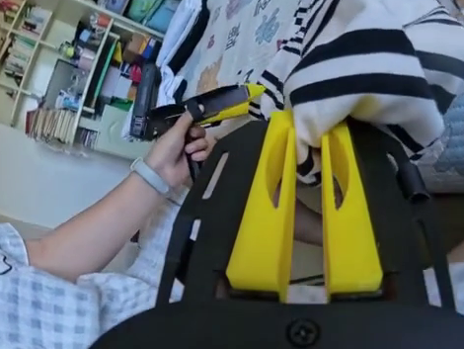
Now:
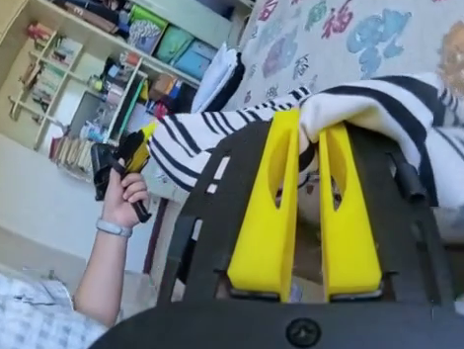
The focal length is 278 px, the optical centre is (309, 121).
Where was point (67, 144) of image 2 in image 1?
[42, 116]
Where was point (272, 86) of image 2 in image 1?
[235, 25]
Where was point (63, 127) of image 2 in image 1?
[38, 98]
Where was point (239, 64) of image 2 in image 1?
[204, 9]
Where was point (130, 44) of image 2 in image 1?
[100, 6]
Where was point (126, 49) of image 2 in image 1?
[96, 11]
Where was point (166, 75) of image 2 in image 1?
[138, 35]
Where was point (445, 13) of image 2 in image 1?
out of view
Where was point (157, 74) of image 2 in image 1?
[129, 34]
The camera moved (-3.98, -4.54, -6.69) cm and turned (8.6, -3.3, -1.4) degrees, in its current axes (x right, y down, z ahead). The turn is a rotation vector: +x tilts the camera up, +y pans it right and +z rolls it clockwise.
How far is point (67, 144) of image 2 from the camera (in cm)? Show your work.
Same point in image 1: (42, 116)
Lens distortion: too large to triangulate
Depth ≈ 197.6 cm
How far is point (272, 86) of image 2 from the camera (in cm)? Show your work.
Same point in image 1: (235, 25)
Lens distortion: too large to triangulate
Depth ≈ 77.5 cm
